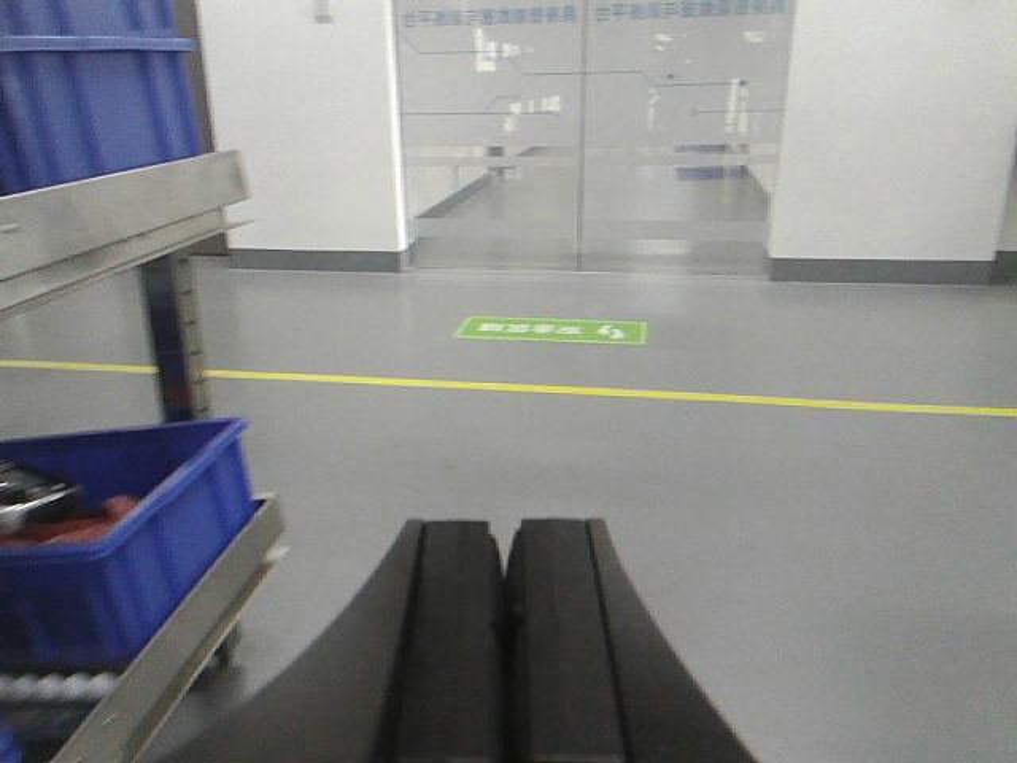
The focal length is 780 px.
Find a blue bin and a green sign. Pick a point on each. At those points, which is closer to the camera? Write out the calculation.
Blue bin: at (83, 604), depth ≈ 94.2 cm
Green sign: at (479, 326), depth ≈ 320.3 cm
Compare the depths: 94.2 < 320.3
Closer to the camera: blue bin
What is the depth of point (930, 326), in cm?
296.9
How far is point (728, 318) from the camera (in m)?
3.148
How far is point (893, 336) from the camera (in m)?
2.889
